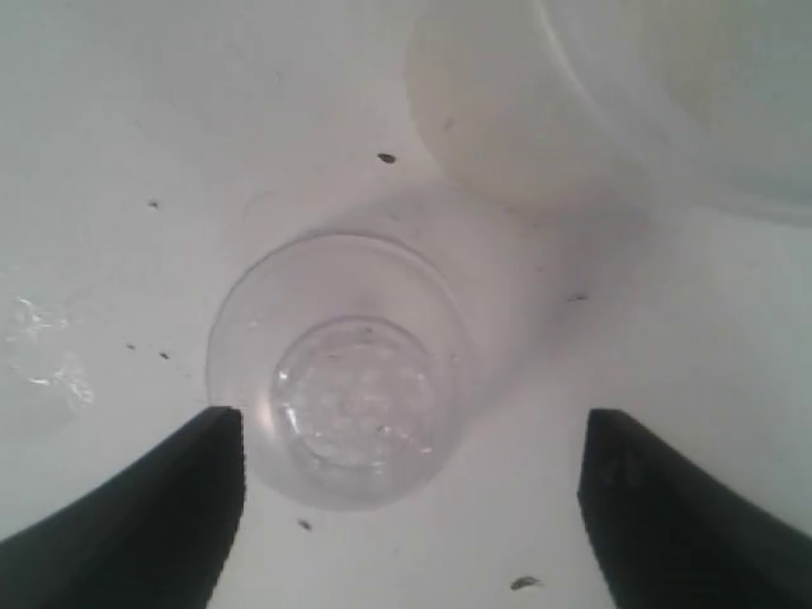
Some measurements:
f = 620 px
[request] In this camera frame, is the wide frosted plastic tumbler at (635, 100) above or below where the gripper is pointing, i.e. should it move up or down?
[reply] up
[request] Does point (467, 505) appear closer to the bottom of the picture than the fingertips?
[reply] yes
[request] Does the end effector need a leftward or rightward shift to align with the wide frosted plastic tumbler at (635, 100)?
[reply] right
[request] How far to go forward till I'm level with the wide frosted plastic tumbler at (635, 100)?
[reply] 5.4 inches
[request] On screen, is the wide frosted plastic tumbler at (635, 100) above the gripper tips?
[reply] yes
